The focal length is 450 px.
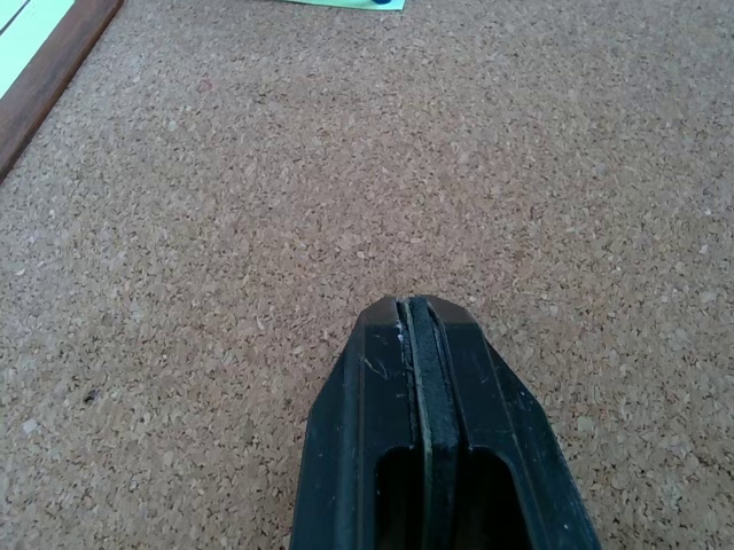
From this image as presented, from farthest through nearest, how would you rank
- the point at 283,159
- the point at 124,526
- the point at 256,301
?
the point at 283,159 > the point at 256,301 > the point at 124,526

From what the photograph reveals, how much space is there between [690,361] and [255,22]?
17.8 centimetres

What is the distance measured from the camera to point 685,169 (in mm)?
124

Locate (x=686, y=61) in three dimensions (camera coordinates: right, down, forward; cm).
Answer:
(10.4, -7.1, 14.4)

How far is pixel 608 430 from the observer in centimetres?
9.4

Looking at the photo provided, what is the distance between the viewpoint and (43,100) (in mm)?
153

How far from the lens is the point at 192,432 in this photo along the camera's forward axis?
9.8cm

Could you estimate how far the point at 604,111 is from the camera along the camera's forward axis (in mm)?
136

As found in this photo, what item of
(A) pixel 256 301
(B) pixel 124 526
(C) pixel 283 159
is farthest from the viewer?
(C) pixel 283 159

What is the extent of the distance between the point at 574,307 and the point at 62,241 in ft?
0.453

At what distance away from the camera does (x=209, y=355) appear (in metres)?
0.106

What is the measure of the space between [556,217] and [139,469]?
0.117 m

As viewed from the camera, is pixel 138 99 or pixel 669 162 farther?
pixel 138 99

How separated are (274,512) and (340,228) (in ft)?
0.228

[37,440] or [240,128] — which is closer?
[37,440]

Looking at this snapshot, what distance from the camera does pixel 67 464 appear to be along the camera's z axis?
9.6 cm

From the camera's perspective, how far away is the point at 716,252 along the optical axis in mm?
111

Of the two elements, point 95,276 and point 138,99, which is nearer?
point 95,276

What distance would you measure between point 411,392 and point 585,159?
0.321 feet

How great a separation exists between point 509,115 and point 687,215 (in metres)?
0.057

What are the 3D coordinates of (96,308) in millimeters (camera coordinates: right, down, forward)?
(-69, 8, 114)

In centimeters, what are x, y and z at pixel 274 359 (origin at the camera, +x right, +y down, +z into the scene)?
(-2.1, 1.9, 10.5)

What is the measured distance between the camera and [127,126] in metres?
0.147
